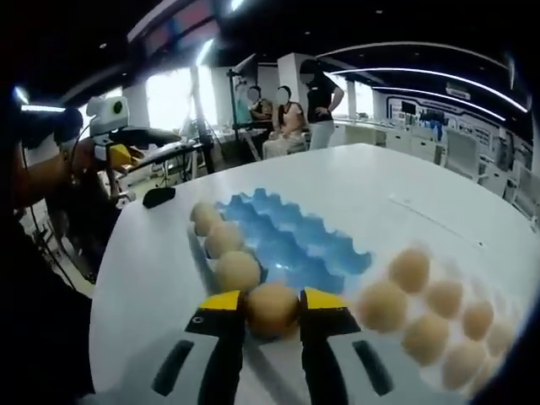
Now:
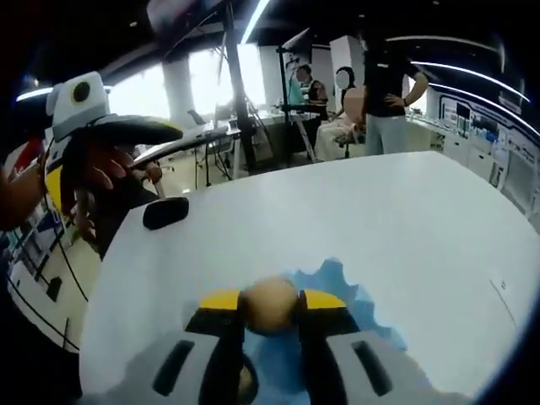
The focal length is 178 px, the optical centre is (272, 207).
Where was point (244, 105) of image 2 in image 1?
[203, 123]
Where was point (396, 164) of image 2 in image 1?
[318, 155]
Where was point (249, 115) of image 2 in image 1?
[207, 132]
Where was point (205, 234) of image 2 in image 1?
[189, 201]
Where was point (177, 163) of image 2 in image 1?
[137, 187]
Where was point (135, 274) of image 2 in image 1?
[144, 228]
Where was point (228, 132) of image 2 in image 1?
[194, 145]
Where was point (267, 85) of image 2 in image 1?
[218, 106]
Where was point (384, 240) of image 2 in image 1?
[295, 187]
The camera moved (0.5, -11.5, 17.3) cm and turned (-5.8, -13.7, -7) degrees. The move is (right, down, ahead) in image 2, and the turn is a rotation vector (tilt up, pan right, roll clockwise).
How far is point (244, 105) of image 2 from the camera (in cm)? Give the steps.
In image 1: (203, 123)
Lens distortion: too large to triangulate
Depth ≈ 48.6 cm
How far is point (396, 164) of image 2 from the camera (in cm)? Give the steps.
In image 1: (318, 155)
Lens distortion: too large to triangulate
Depth ≈ 40.4 cm
